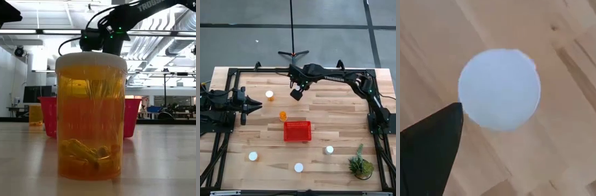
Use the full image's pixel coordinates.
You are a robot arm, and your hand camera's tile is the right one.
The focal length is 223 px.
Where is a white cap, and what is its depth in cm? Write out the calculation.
Position in the image: (498, 89)
Edge pixels: (458, 90), (540, 90)
Span in the image = 540 − 458 = 82 px
Real span ≈ 4.4 cm
Distance from the camera = focal length × real span ÷ span in the image = 223 × 4.4 ÷ 82 = 12.0 cm
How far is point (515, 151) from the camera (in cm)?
19.1
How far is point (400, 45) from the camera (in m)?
0.19
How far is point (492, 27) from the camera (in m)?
0.18
